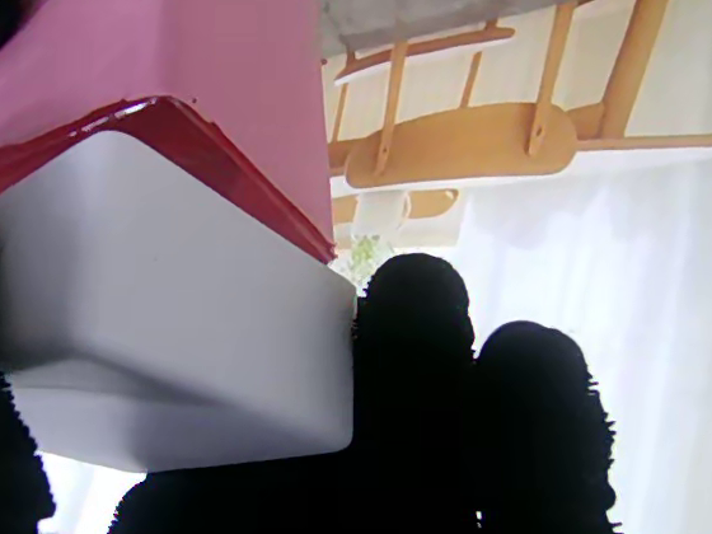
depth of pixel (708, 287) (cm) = 40.5
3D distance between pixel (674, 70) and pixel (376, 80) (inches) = 8.7
